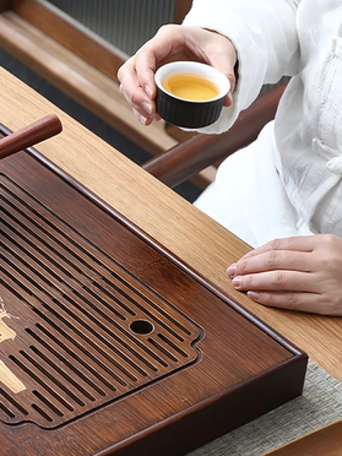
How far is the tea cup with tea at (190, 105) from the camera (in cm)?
243.0
